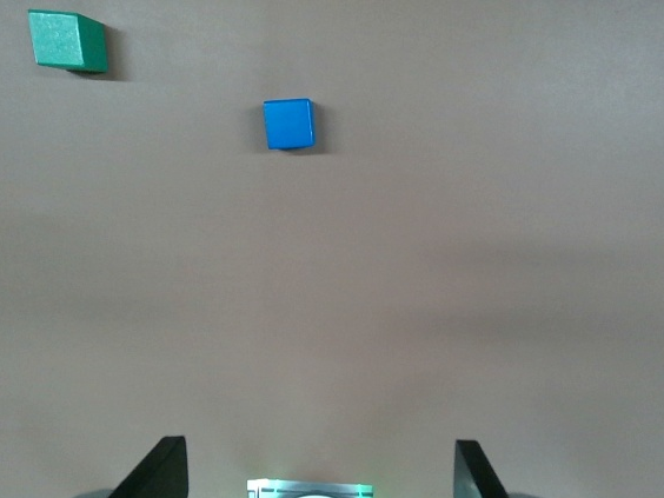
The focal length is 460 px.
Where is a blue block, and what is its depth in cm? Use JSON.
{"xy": [289, 118], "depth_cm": 48.9}
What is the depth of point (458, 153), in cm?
55.0
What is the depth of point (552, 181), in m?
0.564
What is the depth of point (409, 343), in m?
0.635
